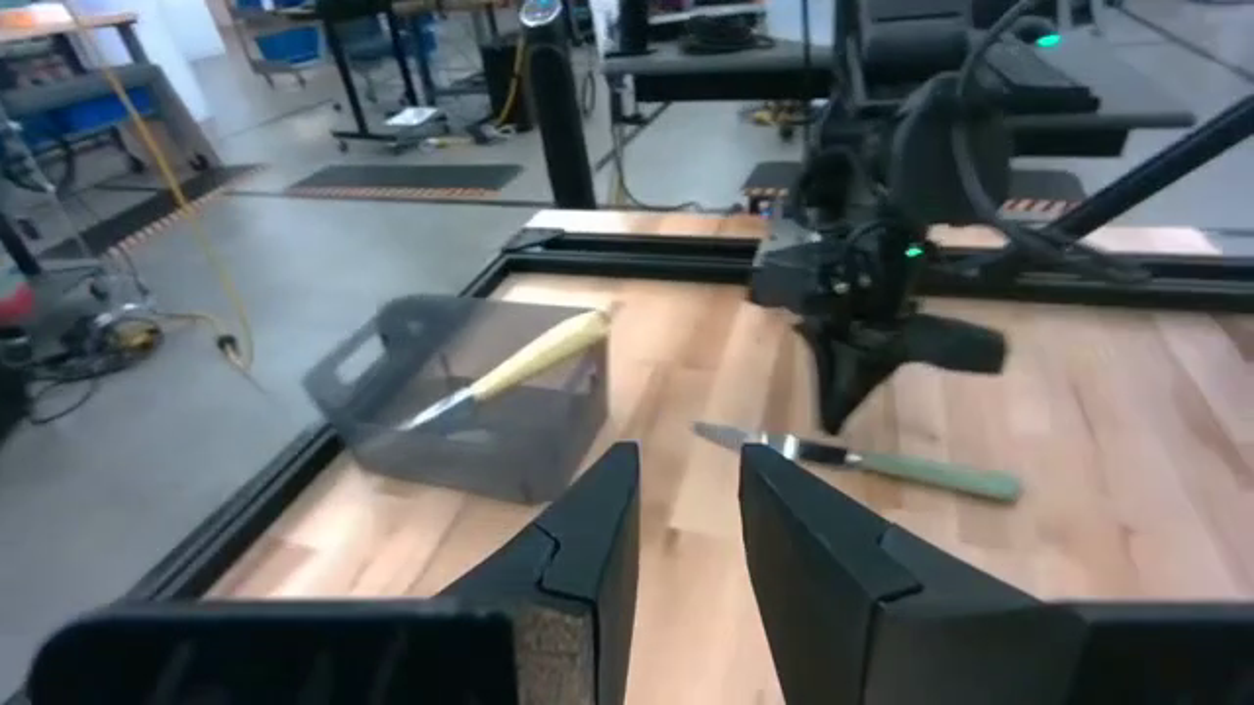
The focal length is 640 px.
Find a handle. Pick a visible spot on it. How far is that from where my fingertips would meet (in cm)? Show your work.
Where the fingertips would meet: pixel (691, 469), depth ≈ 11.0 cm
Handle: pixel (580, 331), depth ≈ 44.8 cm
Ahead = object depth − fingertip depth = 44.8 − 11.0 = 33.8 cm
Right of the fingertips ≈ -4.7 cm
Down from the fingertips ≈ -3.8 cm
Distance = √(ahead² + right² + down²) = √(33.8² + (-4.7)² + (-3.8)²) = 34.3 cm
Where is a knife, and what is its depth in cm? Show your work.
Pixel: (994, 486)
Edge pixels: (697, 432), (1021, 490)
Size in the image = √((1021 − 697)² + (490 − 432)²) = 329 px
Physical size ≈ 21.6 cm
Depth = focal length × physical size / size in the image = 640 × 21.6 / 329 = 42.0 cm
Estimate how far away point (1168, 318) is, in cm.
53.9
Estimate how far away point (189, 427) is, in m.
2.022
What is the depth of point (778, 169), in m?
3.317
